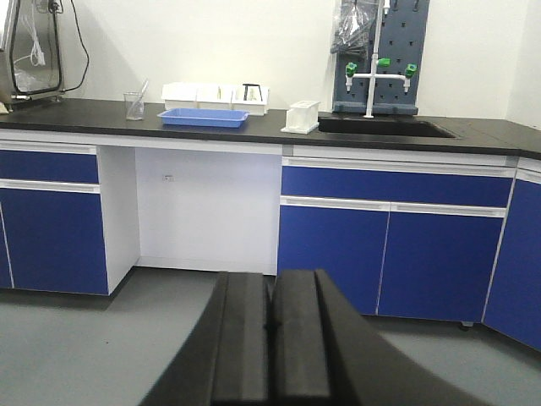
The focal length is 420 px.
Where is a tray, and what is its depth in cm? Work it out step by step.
Pixel: (205, 120)
Opposite edges: (158, 116), (245, 119)
Span in the image = sqrt((245 - 158)^2 + (119 - 116)^2) = 87 px
Real span ≈ 31.8 cm
Distance = focal length * real span / span in the image = 420 * 31.8 / 87 = 153.5 cm
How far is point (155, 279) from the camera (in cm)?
197.5
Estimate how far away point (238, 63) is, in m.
2.063
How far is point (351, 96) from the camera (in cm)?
204.4
